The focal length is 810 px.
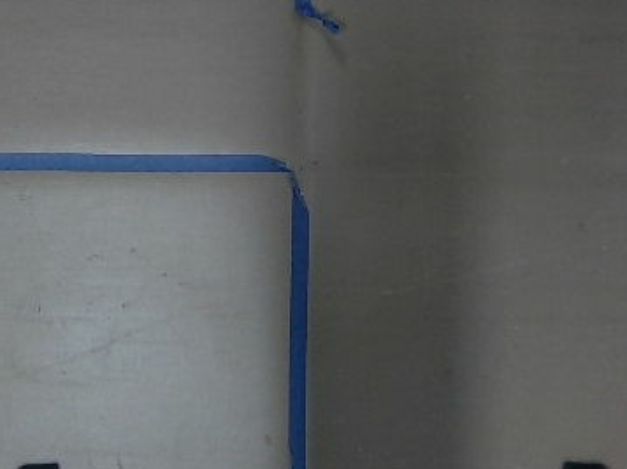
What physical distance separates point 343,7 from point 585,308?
22.2 cm

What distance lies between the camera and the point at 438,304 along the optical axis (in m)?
0.482

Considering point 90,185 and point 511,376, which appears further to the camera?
point 511,376

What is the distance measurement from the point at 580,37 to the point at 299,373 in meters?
0.248

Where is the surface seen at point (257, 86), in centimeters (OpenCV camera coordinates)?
(-3.2, -8.3, 45.5)

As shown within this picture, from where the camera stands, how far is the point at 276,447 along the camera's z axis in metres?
0.491

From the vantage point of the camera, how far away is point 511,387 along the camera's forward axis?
1.616ft

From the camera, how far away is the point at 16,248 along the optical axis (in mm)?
462

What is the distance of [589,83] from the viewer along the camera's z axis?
0.465 m

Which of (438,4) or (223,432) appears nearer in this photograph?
(438,4)

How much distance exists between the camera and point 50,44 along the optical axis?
444 millimetres

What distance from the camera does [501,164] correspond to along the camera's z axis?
47.0cm

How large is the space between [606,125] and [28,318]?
0.349 m

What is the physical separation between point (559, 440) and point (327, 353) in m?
0.147

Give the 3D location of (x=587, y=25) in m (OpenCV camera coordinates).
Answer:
(0.152, -0.117, 0.459)

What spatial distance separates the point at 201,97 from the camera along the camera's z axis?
1.489ft

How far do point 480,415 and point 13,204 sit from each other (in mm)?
299

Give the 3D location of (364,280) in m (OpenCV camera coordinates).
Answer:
(0.029, 0.026, 0.477)

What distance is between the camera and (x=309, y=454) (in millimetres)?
493

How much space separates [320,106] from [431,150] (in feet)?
0.222

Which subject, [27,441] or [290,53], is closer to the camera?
[290,53]
